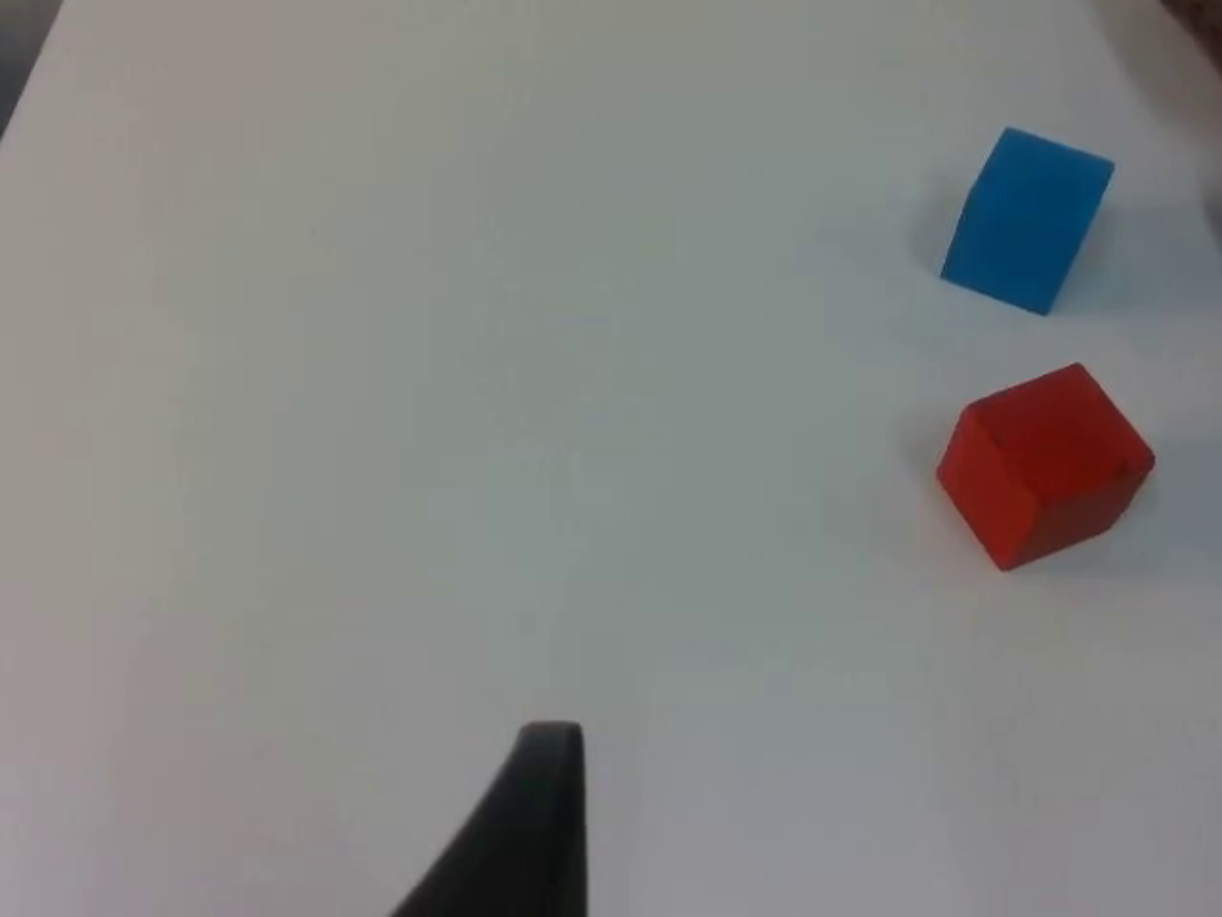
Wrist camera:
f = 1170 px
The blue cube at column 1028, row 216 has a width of 5.0 centimetres.
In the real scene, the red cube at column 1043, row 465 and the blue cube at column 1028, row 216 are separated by 12.6 centimetres, point to point.
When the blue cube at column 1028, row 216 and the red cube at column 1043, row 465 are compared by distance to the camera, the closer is the red cube.
